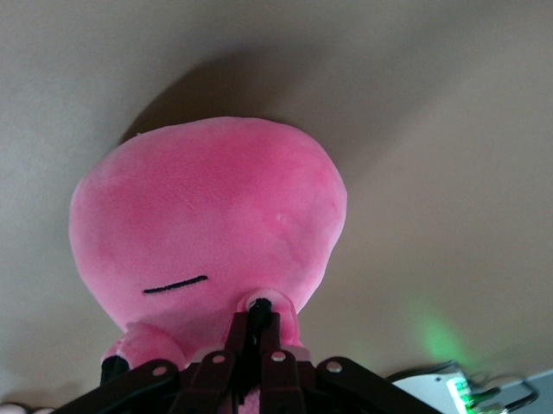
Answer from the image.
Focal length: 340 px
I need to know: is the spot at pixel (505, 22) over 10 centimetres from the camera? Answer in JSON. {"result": true}
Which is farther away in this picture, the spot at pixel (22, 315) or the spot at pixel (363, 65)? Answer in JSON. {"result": "spot at pixel (22, 315)"}
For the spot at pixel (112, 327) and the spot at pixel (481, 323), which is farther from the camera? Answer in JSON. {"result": "spot at pixel (481, 323)"}
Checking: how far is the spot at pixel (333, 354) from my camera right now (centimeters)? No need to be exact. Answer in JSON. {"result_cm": 51}
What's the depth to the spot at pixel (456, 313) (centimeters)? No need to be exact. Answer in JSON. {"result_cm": 46}
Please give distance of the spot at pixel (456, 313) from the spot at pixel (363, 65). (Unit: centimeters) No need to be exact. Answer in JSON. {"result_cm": 38}
